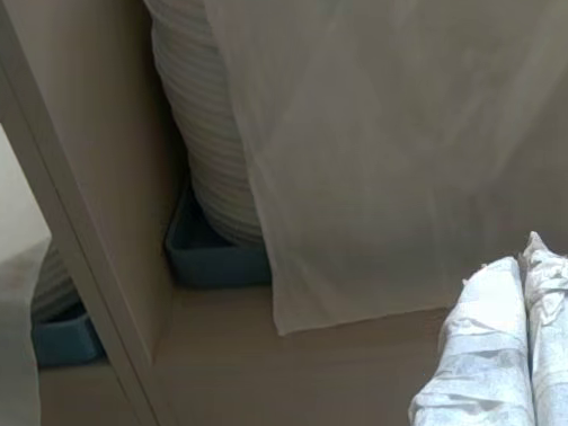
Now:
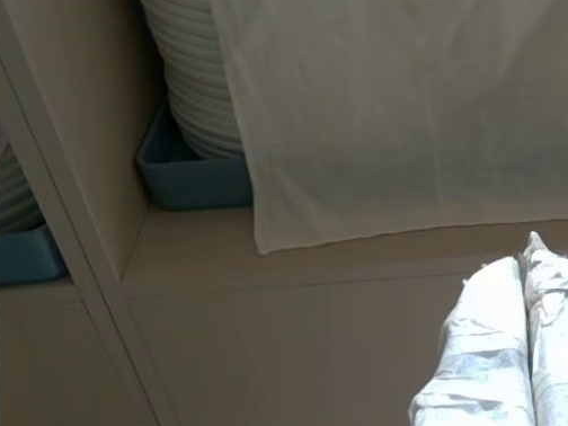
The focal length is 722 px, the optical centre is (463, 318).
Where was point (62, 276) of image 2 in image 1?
[100, 357]
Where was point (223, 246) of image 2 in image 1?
[246, 328]
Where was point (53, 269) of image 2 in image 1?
[92, 351]
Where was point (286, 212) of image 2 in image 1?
[303, 294]
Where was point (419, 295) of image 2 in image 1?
[424, 371]
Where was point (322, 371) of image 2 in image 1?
out of view
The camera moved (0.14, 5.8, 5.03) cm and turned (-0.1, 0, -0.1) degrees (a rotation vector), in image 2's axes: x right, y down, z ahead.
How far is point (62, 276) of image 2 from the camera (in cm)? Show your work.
Match in image 1: (100, 357)
Lens distortion: small
With the camera's turn undone = (100, 357) rotated by (0.1, 0, 0.1) degrees = (100, 355)
Disparity in y = 355 - 276 = 79 px
Pixels from centre = 355 - 318 = 37 px
Depth = (focal length * move down - pixels from centre * move ahead) / disparity = (722 * 5.8 - 37 * 5.03) / 79 = (4187.6 - 186.11) / 79 = 4001.49 / 79 = 50.7 cm
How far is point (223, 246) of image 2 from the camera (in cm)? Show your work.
Match in image 1: (246, 328)
Lens distortion: small
With the camera's turn undone = (246, 328) rotated by (0.1, 0, 0.1) degrees = (246, 326)
Disparity in y = 326 - 246 = 80 px
Pixels from centre = 326 - 318 = 8 px
Depth = (focal length * move down - pixels from centre * move ahead) / disparity = (722 * 5.8 - 8 * 5.03) / 80 = (4187.6 - 40.24) / 80 = 4147.36 / 80 = 51.8 cm
